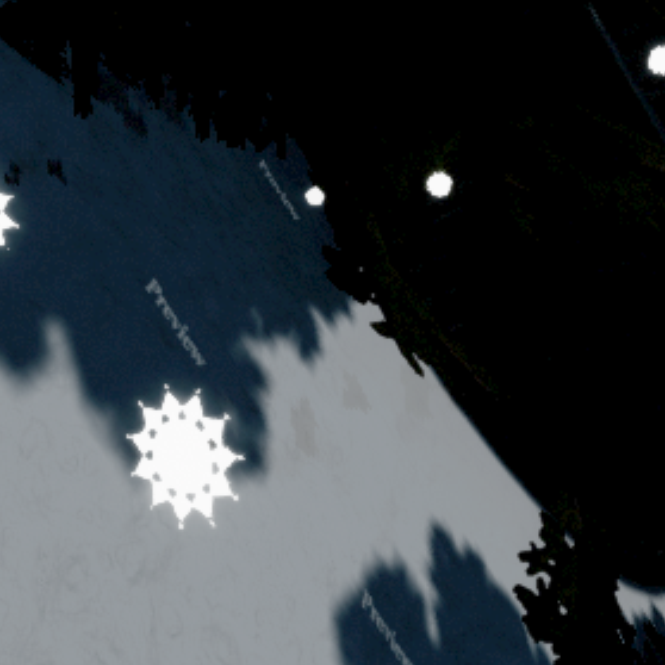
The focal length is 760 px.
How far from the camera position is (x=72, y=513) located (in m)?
3.51

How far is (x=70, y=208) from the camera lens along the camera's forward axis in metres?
4.23

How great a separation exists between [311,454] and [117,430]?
195 centimetres

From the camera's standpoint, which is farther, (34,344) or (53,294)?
(53,294)

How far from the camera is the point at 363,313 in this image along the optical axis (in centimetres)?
750

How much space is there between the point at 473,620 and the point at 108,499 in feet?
13.5

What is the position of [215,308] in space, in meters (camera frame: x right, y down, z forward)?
(-0.82, -0.17, 5.24)

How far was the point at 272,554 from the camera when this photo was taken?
4.80m

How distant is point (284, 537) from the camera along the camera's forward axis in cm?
498

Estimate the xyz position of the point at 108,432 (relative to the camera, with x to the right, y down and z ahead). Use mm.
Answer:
(-1172, 517, 3897)

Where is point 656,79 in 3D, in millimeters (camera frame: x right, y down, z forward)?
(2588, -2131, 6824)

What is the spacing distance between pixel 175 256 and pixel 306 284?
71.7 inches

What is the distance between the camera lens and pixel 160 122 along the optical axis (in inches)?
217

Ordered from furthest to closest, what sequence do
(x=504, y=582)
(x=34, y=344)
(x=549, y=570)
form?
(x=504, y=582) → (x=549, y=570) → (x=34, y=344)

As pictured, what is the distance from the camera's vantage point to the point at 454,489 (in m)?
7.72

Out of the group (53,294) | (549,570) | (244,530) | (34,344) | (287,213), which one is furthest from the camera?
(287,213)

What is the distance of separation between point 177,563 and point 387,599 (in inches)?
87.3

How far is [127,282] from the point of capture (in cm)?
446

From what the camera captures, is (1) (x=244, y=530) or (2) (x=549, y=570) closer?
(1) (x=244, y=530)

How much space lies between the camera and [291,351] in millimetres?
5976

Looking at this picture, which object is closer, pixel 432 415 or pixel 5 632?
pixel 5 632

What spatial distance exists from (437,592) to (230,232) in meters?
3.22

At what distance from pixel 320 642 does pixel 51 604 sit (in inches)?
82.2
